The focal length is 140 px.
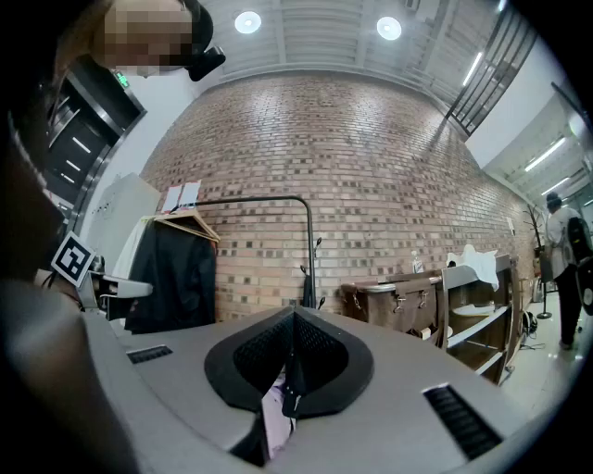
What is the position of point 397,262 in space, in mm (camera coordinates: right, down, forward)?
(709, 190, 856)

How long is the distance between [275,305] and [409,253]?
1.01m

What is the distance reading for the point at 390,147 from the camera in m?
1.20

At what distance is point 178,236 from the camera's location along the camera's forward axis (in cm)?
69.2

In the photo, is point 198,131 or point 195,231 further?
point 198,131

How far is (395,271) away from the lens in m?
0.84

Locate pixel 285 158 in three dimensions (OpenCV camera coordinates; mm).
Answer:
(-96, -694, 1169)

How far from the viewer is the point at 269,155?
1.20 meters

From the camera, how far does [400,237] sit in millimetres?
909

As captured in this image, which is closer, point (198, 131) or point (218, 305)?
point (218, 305)

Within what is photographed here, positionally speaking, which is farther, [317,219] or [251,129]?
[251,129]

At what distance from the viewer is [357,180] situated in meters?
1.07

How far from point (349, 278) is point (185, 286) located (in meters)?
1.00

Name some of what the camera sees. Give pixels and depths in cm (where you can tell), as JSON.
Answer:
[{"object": "pole", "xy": [311, 269], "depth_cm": 65.0}, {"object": "lilac bag", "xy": [275, 419]}]

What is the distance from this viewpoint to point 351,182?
1.06 meters

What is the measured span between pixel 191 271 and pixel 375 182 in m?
1.51

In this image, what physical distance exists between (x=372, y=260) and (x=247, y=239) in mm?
869

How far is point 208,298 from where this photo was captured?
2.459 ft
